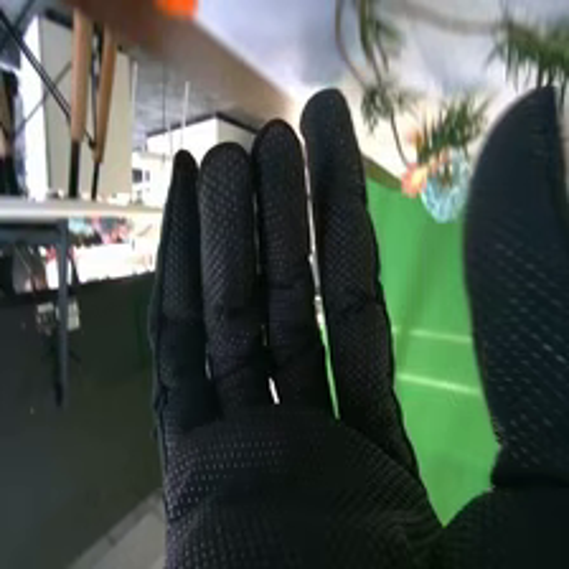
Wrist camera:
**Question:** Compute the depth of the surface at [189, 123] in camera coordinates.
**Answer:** around 3.13 meters

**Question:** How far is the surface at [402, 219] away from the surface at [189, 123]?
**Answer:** around 2.54 meters

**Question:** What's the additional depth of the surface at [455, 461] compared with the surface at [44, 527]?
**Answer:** around 0.73 meters

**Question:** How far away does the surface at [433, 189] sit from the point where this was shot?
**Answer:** around 0.27 meters

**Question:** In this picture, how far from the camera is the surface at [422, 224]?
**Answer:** around 1.32 meters

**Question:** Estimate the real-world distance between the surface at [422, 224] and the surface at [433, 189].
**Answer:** around 1.16 meters

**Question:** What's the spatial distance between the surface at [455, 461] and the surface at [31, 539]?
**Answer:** around 1.50 meters

